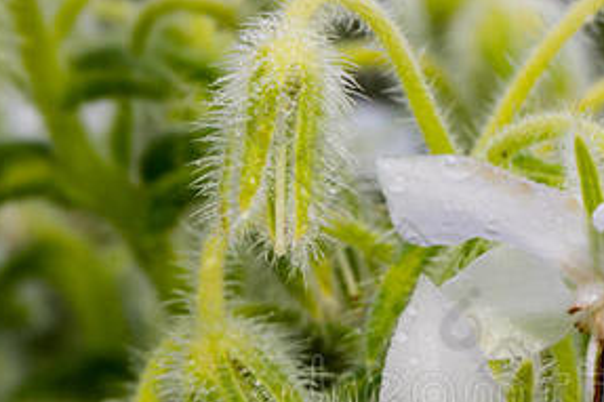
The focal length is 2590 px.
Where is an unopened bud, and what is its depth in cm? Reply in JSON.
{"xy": [278, 133], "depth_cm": 12.3}
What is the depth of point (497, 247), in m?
0.119
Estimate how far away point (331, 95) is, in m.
0.125
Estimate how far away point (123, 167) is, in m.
0.153
